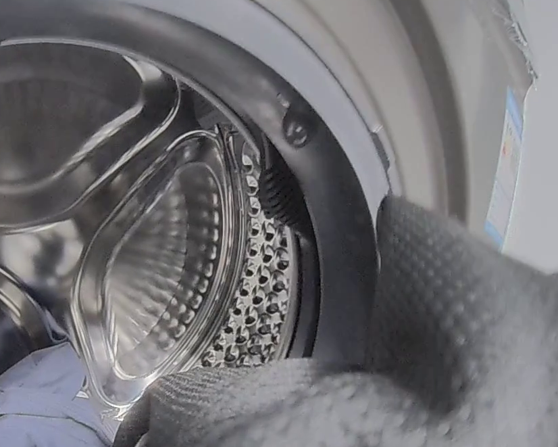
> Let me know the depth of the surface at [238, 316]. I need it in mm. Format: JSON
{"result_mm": 448}
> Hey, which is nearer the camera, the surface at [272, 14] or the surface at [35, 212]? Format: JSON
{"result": "surface at [272, 14]"}
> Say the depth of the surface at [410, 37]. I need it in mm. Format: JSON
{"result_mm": 164}
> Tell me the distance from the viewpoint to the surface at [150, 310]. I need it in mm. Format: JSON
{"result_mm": 417}
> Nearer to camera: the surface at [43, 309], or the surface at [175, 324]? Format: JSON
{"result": "surface at [43, 309]"}
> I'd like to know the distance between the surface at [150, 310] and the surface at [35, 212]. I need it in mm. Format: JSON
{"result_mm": 195}
